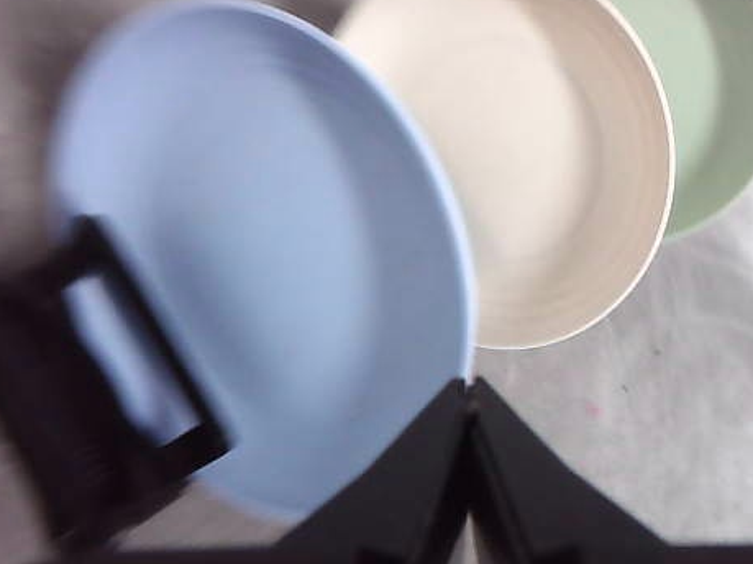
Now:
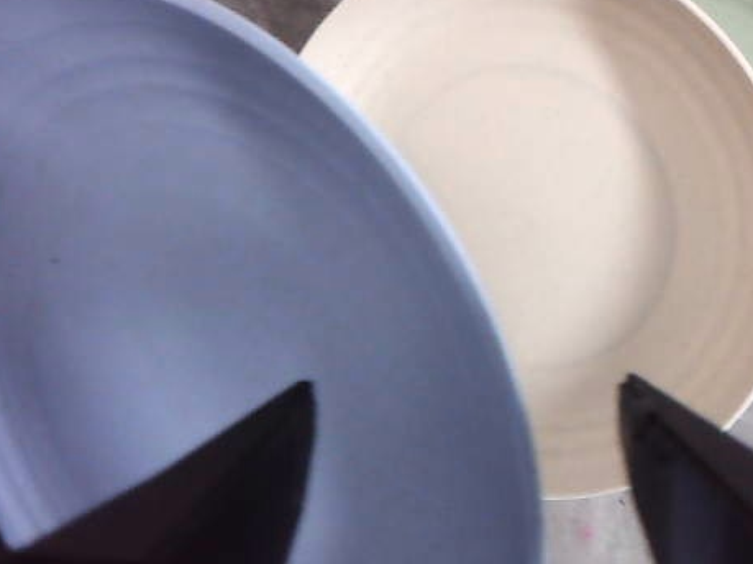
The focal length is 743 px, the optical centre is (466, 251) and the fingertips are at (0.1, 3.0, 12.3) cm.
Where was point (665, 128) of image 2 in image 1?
[585, 70]
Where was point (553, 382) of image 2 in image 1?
[535, 267]
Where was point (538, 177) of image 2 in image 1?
[505, 116]
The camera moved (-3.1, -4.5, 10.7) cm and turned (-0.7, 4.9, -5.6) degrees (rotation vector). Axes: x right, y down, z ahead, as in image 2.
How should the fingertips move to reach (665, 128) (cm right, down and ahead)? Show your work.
Same point in image 1: (585, 70)
Lens distortion: small
Corrected for the turn = (585, 70) rotated by (0.7, -4.9, 5.6) degrees = (538, 72)
Disparity in x = 538 − 665 = -127 px
Pixels from centre = 538 − 466 = 72 px
Depth = (focal length × move right − pixels from centre × move ahead) / disparity = (743 × (-3.1) − 72 × 10.7) / (-127) = (-2303.3 − 770.4) / (-127) = -3073.7 / (-127) = 24.2 cm
Right of the camera = (x − centre x) × depth / focal length = (665 − 466) × 24.2 / 743 = 6.5 cm
Down from the camera = (y − centre y) × depth / focal length = (128 − 251) × 24.2 / 743 = -4.0 cm
From the fingertips = (right, down, depth) − fingertips = (6.5, -4.0, 24.2) − (0.1, 3.0, 12.3) = (6.4, -7.0, 11.9) cm
If I closed now, would that point be between the fingertips? no
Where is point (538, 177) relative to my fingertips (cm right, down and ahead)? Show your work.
Same point in image 1: (505, 116)
Lens distortion: small
Corrected for the turn = (505, 116) rotated by (0.7, -4.9, 5.6) degrees = (455, 108)
Disparity in x = 455 − 538 = -83 px
Pixels from centre = 455 − 466 = -11 px
Depth = (focal length × move right − pixels from centre × move ahead) / disparity = (743 × (-3.1) − (-11) × 10.7) / (-83) = (-2303.3 − (-117.7)) / (-83) = -2185.6 / (-83) = 26.3 cm
Right of the camera = (x − centre x) × depth / focal length = (538 − 466) × 26.3 / 743 = 2.5 cm
Down from the camera = (y − centre y) × depth / focal length = (177 − 251) × 26.3 / 743 = -2.6 cm
From the fingertips = (right, down, depth) − fingertips = (2.5, -2.6, 26.3) − (0.1, 3.0, 12.3) = (2.4, -5.6, 14.0) cm
If I closed now, would that point be between the fingertips? no
